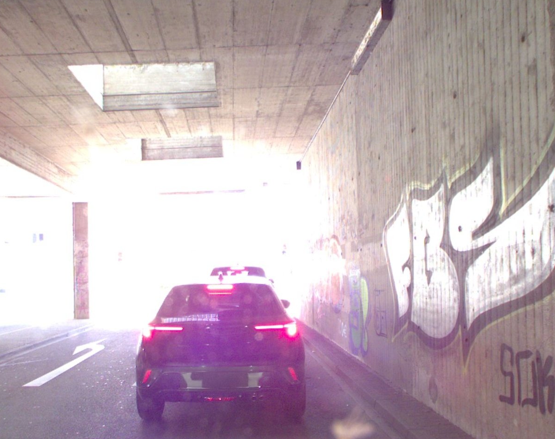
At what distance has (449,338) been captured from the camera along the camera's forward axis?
4.40 metres

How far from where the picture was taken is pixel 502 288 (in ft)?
11.7

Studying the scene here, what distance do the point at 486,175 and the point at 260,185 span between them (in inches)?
528

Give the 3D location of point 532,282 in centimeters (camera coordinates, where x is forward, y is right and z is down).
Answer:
(327, 175, 45)

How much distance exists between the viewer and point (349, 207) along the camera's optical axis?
8.13 m

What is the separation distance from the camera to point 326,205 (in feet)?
33.5

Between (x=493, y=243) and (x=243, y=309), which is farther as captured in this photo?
(x=243, y=309)

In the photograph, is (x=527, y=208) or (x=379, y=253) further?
(x=379, y=253)

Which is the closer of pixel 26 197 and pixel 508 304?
pixel 508 304

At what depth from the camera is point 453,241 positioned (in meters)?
4.36

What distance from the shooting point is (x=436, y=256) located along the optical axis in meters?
4.74

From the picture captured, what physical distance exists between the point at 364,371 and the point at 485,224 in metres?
3.42

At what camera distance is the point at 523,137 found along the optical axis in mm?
3445

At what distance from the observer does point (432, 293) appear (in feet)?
15.7

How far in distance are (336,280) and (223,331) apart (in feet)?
16.9

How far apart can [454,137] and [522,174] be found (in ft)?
3.62

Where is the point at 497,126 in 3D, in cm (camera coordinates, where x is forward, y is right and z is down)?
(376, 166, -68)

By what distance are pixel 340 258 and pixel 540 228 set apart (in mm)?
5744

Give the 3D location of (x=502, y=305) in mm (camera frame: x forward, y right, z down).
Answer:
(3566, 1695, 669)

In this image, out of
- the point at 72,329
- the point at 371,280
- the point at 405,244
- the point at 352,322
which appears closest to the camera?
the point at 405,244

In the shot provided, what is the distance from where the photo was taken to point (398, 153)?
5866mm

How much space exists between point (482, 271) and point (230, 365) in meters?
2.34

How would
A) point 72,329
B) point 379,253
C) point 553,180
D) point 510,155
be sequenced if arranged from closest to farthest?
point 553,180 < point 510,155 < point 379,253 < point 72,329
